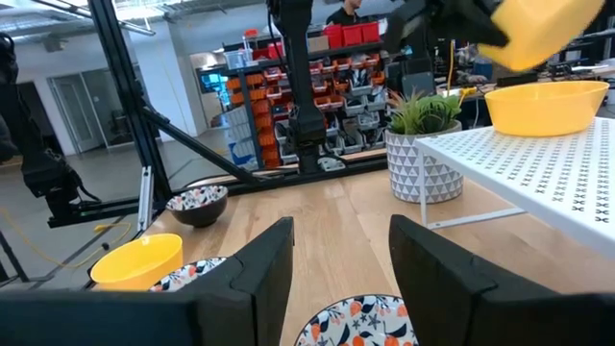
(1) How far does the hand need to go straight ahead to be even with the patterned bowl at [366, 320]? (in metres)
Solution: about 0.11 metres
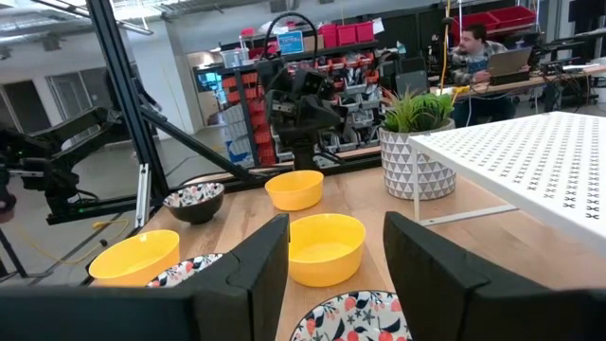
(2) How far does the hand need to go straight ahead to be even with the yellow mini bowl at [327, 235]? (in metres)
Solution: about 0.29 metres
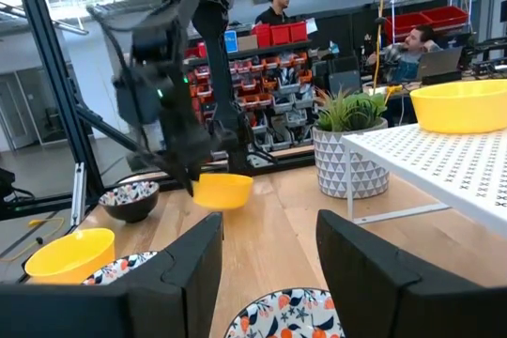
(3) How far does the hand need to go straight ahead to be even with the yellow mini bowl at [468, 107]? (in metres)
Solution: about 0.25 metres
